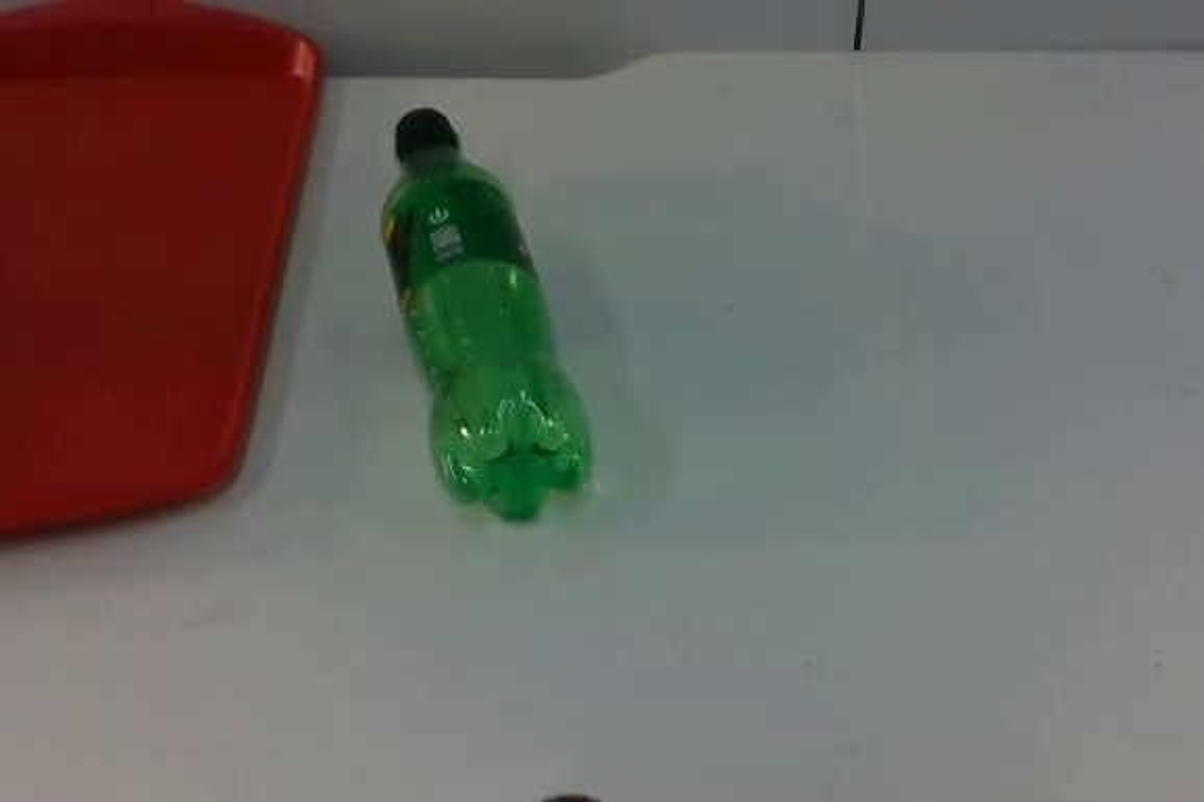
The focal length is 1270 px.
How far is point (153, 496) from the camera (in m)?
0.502
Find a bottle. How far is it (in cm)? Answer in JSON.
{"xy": [507, 411], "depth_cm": 47.6}
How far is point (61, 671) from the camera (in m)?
0.462
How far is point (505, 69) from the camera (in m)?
0.733
